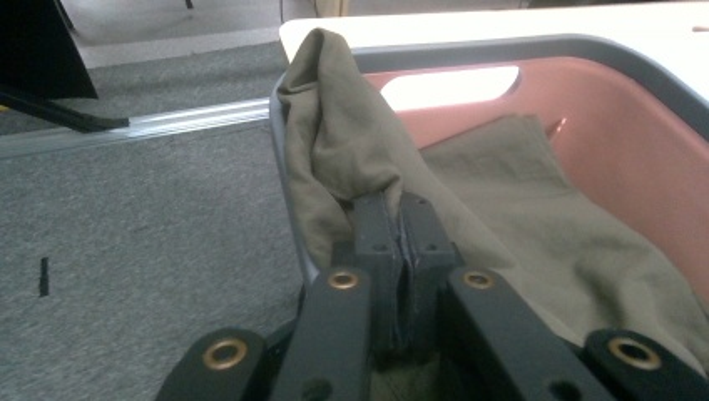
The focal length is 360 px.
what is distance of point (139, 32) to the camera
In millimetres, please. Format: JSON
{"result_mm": 1302}
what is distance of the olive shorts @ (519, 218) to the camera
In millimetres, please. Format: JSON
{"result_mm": 193}
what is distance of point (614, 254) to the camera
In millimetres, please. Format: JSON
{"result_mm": 177}
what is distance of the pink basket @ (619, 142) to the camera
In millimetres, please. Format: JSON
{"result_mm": 199}
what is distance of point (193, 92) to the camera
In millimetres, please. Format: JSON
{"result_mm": 1173}
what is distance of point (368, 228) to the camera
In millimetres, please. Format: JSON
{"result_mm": 86}
